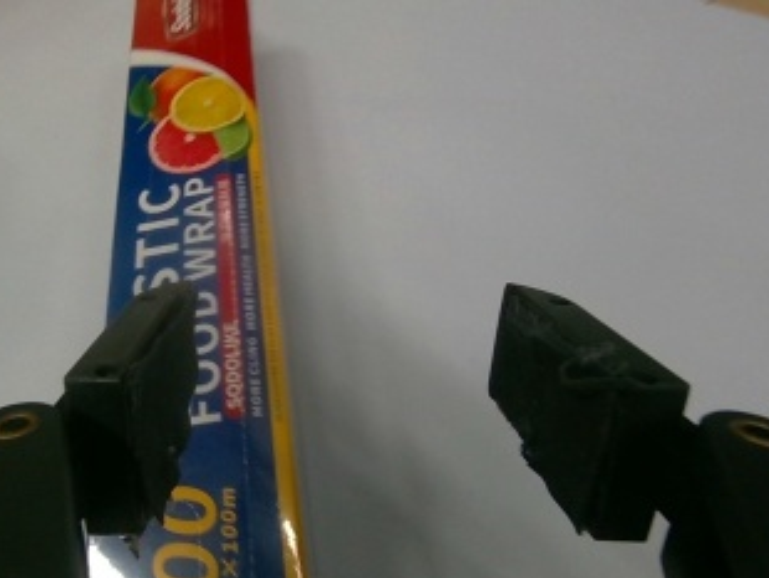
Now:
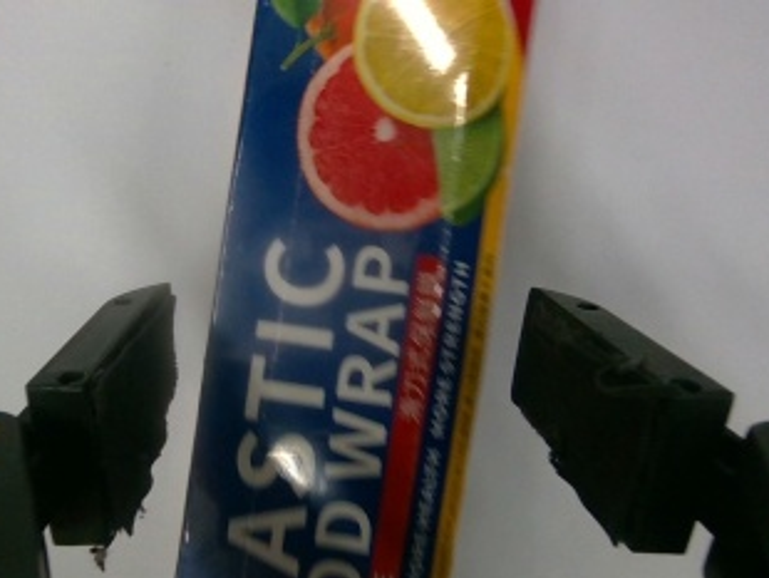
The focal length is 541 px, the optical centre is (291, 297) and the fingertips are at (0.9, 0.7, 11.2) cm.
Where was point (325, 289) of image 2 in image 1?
[170, 202]
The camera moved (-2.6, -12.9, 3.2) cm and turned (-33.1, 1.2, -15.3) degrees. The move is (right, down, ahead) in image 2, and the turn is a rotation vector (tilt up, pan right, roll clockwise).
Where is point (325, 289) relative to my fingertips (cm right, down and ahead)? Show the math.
Same point in image 1: (170, 202)
Lens distortion: small
With the camera's turn undone = (170, 202) rotated by (33.1, -1.2, 15.3) degrees = (204, -255)
Parallax in y = -255 - 289 = -544 px
Pixels from centre = -255 - 297 = -552 px
Depth = (focal length * move down - pixels from centre * move ahead) / parallax = (541 * (-12.9) - (-552) * 3.2) / (-544) = (-6978.9 - (-1766.4)) / (-544) = -5212.5 / (-544) = 9.6 cm
Right of the camera = (x - centre x) * depth / focal length = (325 - 291) * 9.6 / 541 = 0.6 cm
Down from the camera = (y - centre y) * depth / focal length = (289 - 297) * 9.6 / 541 = -0.1 cm
From the fingertips = (right, down, depth) - fingertips = (0.6, -0.1, 9.6) - (0.9, 0.7, 11.2) = (-0.3, -0.8, -1.6) cm
Is that point where the fingertips would close? maybe
